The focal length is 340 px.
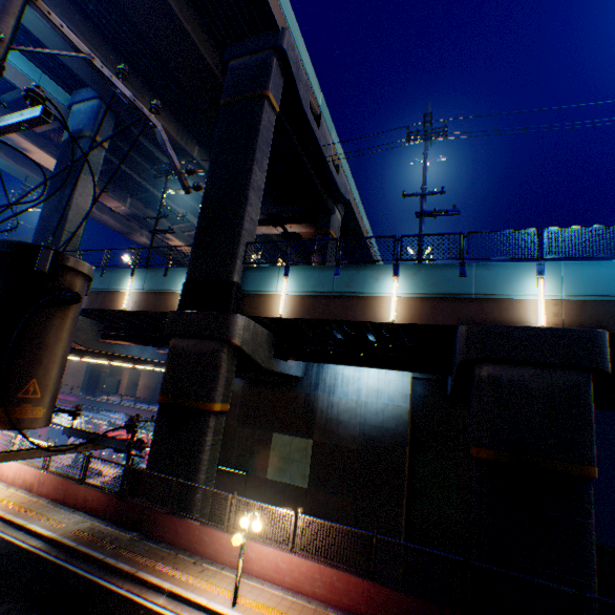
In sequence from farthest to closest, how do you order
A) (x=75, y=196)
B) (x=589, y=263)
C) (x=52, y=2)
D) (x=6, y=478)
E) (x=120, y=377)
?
(x=120, y=377) → (x=75, y=196) → (x=52, y=2) → (x=6, y=478) → (x=589, y=263)

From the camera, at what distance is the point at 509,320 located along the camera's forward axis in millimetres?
12396

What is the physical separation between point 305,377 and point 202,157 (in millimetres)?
21356

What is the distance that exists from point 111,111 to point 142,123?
216 centimetres

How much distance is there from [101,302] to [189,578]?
1579 cm

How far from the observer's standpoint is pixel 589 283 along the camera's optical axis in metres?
11.8

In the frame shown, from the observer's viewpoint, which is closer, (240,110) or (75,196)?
(240,110)

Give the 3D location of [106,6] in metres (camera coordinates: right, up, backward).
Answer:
(-11.37, 16.96, -19.28)

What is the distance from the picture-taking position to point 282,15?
64.8 feet

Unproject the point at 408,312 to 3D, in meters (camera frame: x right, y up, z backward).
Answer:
(4.10, -0.20, -13.71)

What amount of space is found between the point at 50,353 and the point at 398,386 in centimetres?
2066

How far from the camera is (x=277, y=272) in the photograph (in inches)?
642

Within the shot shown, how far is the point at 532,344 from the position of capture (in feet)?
36.8

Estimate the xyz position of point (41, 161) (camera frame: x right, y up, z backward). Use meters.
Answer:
(-23.90, 13.12, -30.14)

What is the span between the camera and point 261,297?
16.3 meters

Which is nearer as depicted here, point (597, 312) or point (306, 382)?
point (597, 312)

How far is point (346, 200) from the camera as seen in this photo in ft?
109

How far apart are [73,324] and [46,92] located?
33088 millimetres

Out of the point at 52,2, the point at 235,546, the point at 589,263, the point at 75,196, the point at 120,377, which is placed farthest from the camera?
the point at 120,377

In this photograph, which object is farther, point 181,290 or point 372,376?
point 372,376

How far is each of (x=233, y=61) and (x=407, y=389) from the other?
22624 mm

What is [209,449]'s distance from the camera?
14813 millimetres

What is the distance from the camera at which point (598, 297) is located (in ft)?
38.3
